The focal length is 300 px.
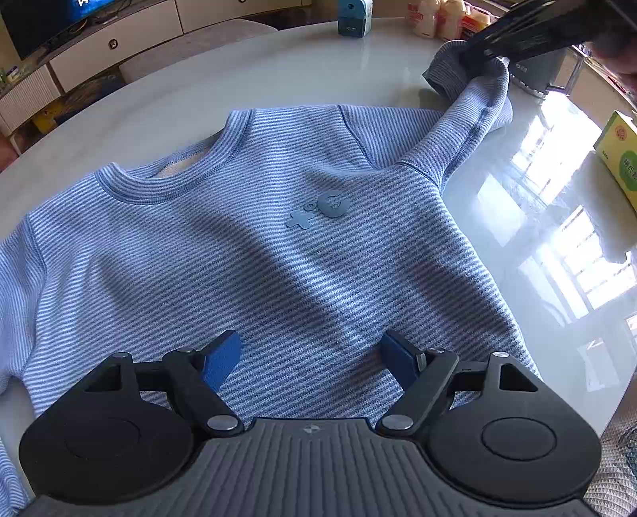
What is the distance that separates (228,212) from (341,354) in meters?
0.113

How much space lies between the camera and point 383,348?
14.0cm

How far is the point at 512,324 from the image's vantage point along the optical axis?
0.455 feet

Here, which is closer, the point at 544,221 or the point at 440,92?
the point at 544,221

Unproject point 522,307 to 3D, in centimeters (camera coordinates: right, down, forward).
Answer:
(14.2, 2.8, 15.7)

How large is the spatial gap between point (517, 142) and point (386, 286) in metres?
0.235

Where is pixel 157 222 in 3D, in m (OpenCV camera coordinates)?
(-0.108, -0.031, 0.192)

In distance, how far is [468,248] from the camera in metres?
0.160

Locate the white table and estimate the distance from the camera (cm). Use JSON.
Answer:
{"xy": [278, 67], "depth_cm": 29.9}

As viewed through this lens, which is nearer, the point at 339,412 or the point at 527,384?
the point at 527,384

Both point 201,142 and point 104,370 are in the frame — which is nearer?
point 104,370

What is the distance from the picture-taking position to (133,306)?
0.161 metres

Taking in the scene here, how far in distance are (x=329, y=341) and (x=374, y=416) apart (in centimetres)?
4.6

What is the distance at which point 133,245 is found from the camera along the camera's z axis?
182 mm

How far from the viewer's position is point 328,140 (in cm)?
21.9

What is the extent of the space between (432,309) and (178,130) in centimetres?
27.0

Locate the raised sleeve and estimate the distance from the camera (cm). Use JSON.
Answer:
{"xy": [473, 115], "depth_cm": 18.6}

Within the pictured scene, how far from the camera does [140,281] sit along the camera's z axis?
0.546ft

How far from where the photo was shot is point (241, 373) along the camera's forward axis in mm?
144
